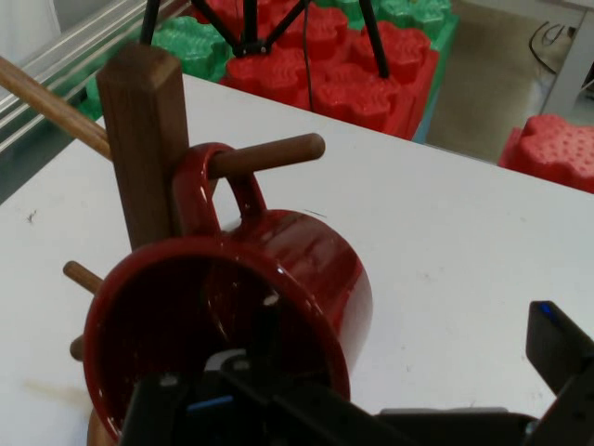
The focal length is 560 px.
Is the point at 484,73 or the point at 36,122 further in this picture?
the point at 484,73

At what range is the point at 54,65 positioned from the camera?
2.590 ft

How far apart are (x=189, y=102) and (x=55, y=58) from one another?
0.760 feet

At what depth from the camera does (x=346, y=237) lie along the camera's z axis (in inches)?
22.67

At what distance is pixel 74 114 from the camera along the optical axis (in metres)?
0.21

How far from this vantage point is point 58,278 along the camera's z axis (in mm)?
522

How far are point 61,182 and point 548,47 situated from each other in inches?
73.75

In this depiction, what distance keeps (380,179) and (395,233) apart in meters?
0.08

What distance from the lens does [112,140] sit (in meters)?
0.20

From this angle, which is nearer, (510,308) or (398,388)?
(398,388)

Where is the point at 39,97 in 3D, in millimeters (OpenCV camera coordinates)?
(-96, -47, 211)

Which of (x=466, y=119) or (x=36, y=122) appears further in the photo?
(x=466, y=119)

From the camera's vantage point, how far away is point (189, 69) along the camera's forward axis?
889mm

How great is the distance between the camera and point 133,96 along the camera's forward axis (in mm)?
184

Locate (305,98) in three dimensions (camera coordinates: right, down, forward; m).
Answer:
(0.012, -0.191, 0.861)

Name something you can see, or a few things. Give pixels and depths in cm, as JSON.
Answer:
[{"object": "red mug", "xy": [306, 269], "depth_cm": 18.9}]

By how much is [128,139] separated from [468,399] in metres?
0.37

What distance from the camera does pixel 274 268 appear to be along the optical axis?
0.578ft
